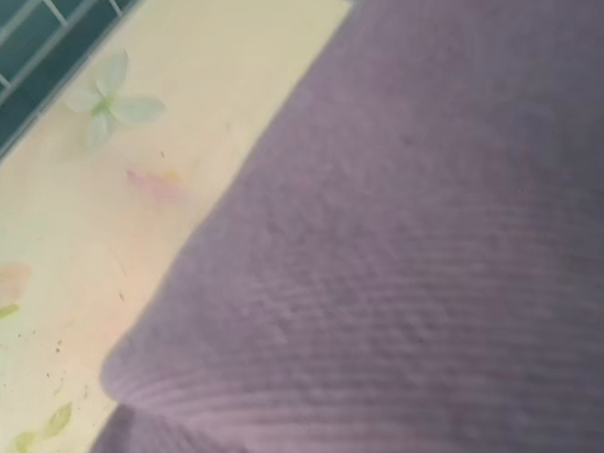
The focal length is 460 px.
The spot at pixel x=121, y=190 sits 472mm from the camera.
distance from the spot at pixel x=184, y=5 to the spot at pixel x=252, y=71 is roughly 140mm
The spot at pixel x=195, y=18 sits 555mm from the camera.
